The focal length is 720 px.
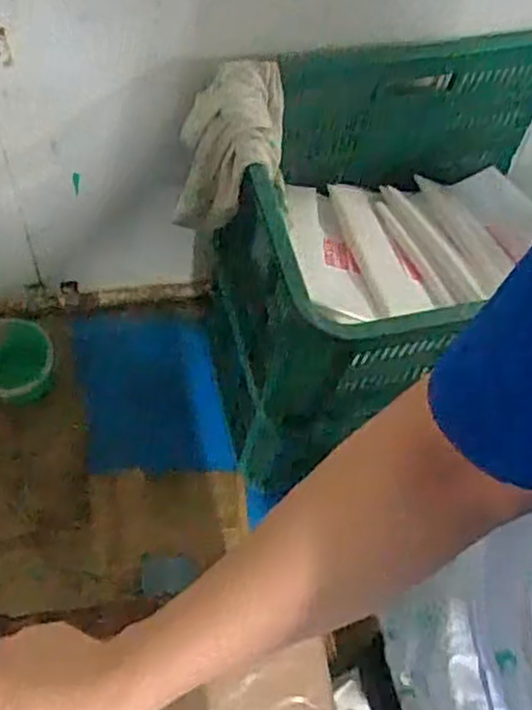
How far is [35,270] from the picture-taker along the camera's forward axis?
1235 mm

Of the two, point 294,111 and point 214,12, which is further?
point 294,111

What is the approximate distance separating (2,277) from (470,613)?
38.43 inches

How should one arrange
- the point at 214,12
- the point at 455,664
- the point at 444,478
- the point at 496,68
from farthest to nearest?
the point at 496,68, the point at 214,12, the point at 455,664, the point at 444,478

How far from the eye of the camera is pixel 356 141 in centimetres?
100.2

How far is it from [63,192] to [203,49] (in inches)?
13.01

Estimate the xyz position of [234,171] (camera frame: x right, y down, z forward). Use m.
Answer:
(-0.037, -0.207, 0.800)

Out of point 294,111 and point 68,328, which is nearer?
point 294,111

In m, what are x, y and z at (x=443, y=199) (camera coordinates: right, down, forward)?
(0.264, -0.234, 1.096)

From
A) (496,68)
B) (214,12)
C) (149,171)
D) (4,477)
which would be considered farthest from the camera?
(4,477)

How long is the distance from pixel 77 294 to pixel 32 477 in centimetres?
33.9

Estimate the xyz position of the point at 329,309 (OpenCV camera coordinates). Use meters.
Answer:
(0.076, -0.057, 0.893)

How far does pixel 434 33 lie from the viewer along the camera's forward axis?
920 mm

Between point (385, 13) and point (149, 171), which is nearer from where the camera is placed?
point (385, 13)

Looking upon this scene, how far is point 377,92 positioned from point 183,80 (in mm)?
252

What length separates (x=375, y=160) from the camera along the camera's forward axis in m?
1.042

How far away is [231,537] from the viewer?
1.186 metres

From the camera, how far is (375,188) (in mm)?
1090

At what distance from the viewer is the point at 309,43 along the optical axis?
2.969 feet

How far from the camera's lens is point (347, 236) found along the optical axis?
0.992 metres

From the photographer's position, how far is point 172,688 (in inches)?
14.71

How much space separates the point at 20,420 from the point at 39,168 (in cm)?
46.6

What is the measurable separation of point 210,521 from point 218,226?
0.533 m
